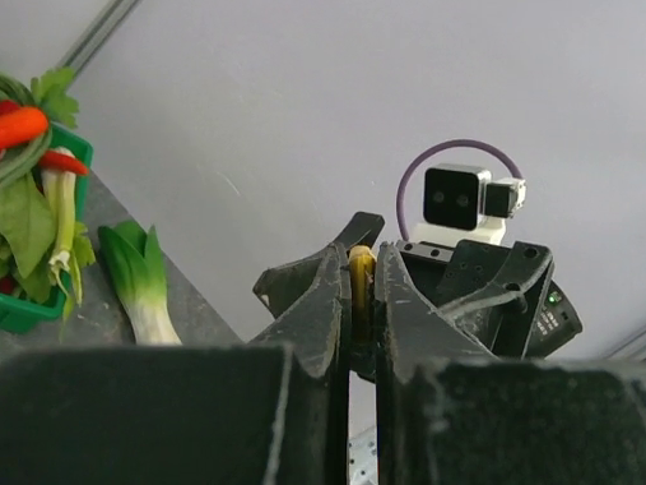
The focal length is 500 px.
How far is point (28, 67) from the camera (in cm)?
85.3
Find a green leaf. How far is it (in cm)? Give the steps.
Pixel: (26, 222)
Edges: (2, 237), (52, 213)
Size in pixels = √((52 - 2)² + (237 - 213)²) = 55 px
Actual size ≈ 7.1 cm
Distance from the camera = focal length × actual size / size in pixels = 500 × 7.1 / 55 = 64.5 cm
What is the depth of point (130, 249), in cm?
74.3
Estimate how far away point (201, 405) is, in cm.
3.5
